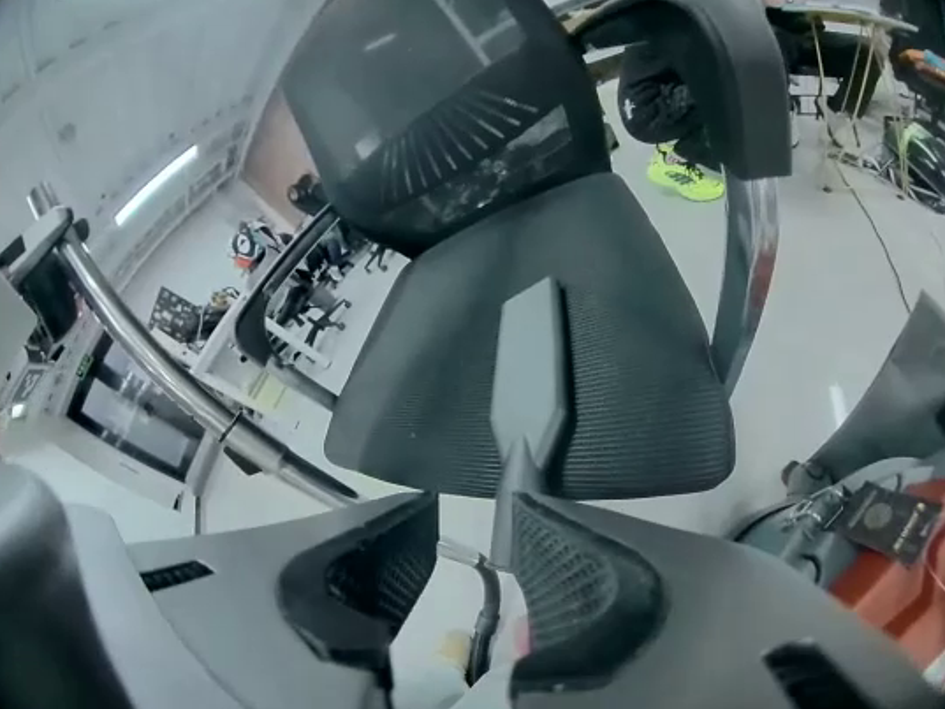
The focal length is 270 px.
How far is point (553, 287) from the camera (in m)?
0.249
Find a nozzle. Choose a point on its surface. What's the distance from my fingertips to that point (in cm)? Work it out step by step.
Where the fingertips would meet: pixel (451, 492), depth ≈ 10.7 cm
Nozzle: pixel (528, 372), depth ≈ 21.2 cm
Ahead = object depth - fingertip depth = 21.2 - 10.7 = 10.5 cm
Right of the fingertips ≈ 5.6 cm
Down from the fingertips ≈ -4.9 cm
Distance = √(ahead² + right² + down²) = √(10.5² + 5.6² + (-4.9)²) = 12.9 cm
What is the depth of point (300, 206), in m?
2.028
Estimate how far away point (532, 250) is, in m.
0.330
